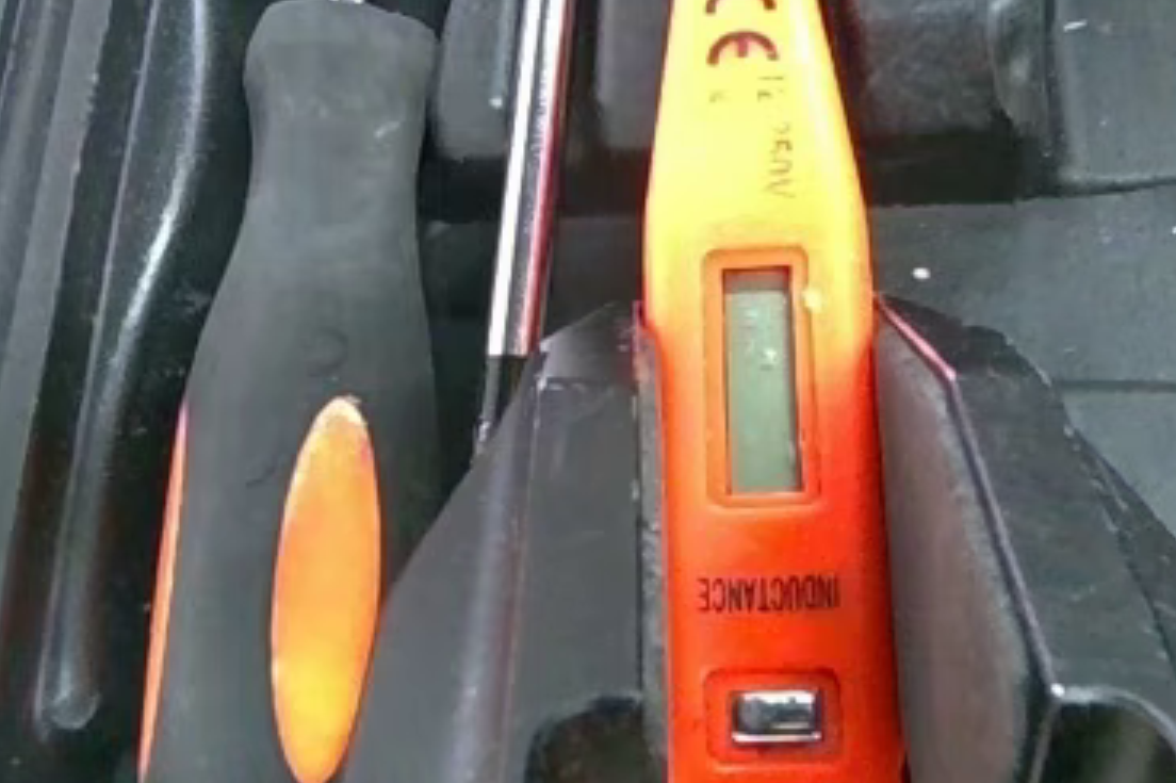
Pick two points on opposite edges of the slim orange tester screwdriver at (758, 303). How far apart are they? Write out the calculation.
True span ~ 1.7 cm
Edges: (646, 307), (873, 300)
Apparent span = sqrt((873 - 646)**2 + (307 - 300)**2) = 227 px
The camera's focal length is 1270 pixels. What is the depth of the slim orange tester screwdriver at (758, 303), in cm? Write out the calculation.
Distance from the camera = focal length * true span / apparent span = 1270 * 1.7 / 227 = 9.5 cm
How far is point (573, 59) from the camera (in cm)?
12.1
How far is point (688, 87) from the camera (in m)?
0.100
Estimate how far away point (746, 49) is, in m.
0.101
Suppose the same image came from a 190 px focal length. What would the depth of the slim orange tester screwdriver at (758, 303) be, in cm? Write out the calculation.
Distance from the camera = focal length * true span / apparent span = 190 * 1.7 / 227 = 1.4 cm
